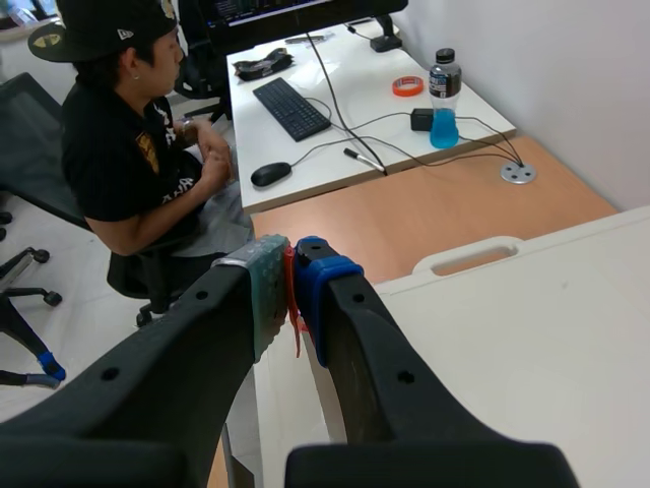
Operator: At what distance from the camera does the thin orange strip at (291, 295) appear in m? Digits only.
Robot: 0.127
Operator: Need depth of the desk at (335, 113) from the camera. Measure in m. Digits only.
Robot: 1.164
Operator: Which is nearer in depth, the bottle at (444, 97) or pixel (484, 64)?
Robot: bottle at (444, 97)
Operator: Would you say pixel (344, 180) sits under 0.5 meters away from the camera? True or false?
Robot: false
Operator: Do you think pixel (355, 320) or the person at (133, 153) is closer to the camera?
Robot: pixel (355, 320)
Operator: Nearer to camera: pixel (326, 66), or pixel (35, 179)?
Robot: pixel (35, 179)
Operator: What is the depth value of pixel (420, 87) in m? Digits only.
Robot: 1.158
